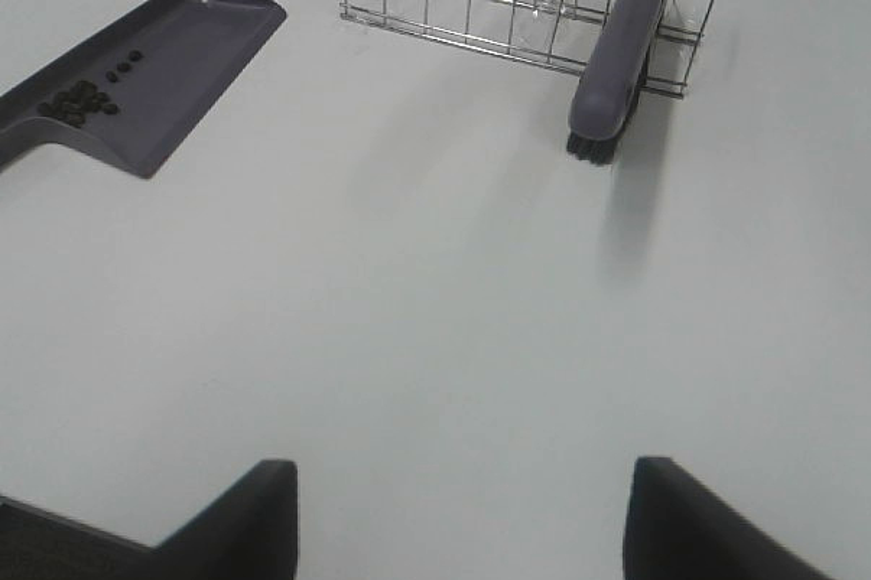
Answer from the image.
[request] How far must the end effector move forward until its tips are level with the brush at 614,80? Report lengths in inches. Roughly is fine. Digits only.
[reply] 13
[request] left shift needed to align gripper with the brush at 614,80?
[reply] no
